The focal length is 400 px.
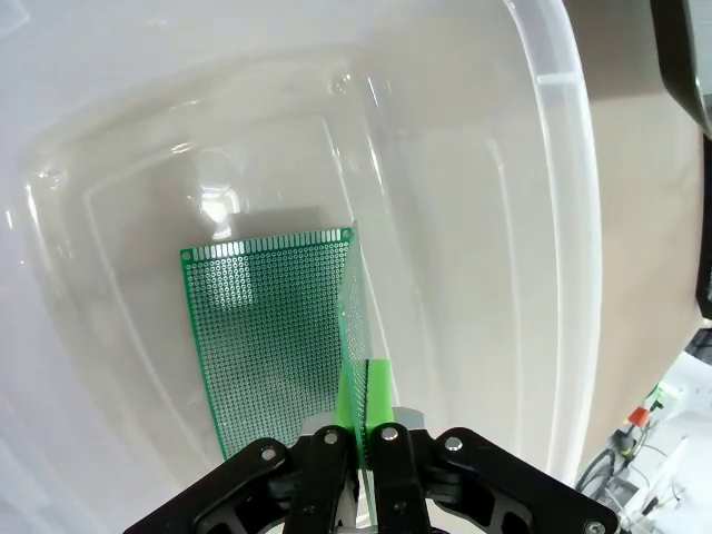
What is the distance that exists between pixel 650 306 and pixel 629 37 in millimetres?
301

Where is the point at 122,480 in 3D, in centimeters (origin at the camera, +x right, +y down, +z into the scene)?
(-12.9, 10.4, 17.0)

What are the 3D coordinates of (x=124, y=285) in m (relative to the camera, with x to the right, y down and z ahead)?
(-0.103, 0.000, 0.152)

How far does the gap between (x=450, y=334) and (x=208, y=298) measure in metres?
0.142

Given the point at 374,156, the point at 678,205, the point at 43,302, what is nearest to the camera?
the point at 43,302

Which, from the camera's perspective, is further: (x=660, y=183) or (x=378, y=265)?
(x=660, y=183)

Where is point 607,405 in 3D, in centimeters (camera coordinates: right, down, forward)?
(29.2, 14.3, 40.5)

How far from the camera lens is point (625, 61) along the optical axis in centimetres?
26.7

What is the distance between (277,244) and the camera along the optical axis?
0.178 meters

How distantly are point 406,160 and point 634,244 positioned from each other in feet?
0.929

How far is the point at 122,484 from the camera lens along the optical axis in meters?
0.171

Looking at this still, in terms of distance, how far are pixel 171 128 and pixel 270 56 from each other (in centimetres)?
5.3

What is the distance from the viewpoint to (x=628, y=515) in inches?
34.29

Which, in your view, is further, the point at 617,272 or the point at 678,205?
the point at 678,205

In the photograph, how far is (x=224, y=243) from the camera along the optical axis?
168 millimetres

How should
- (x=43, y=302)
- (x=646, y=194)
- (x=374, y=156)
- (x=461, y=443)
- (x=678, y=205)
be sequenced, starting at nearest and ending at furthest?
1. (x=461, y=443)
2. (x=43, y=302)
3. (x=374, y=156)
4. (x=646, y=194)
5. (x=678, y=205)

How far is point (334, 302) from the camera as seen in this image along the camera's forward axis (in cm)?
19.9

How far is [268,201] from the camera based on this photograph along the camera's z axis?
17.2 cm

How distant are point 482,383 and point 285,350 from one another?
0.146 metres

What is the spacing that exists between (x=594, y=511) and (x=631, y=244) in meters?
0.346

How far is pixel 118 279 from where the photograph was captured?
150 mm

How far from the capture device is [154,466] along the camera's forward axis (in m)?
0.177

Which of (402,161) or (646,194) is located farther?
(646,194)
